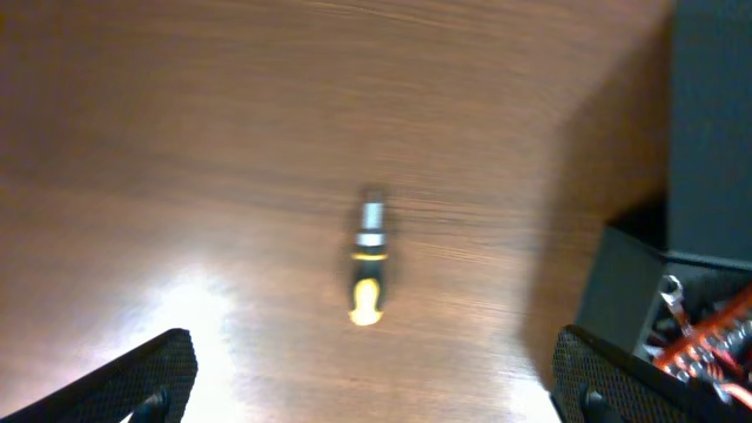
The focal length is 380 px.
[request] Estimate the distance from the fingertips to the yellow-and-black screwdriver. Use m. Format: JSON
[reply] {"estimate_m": 0.232}
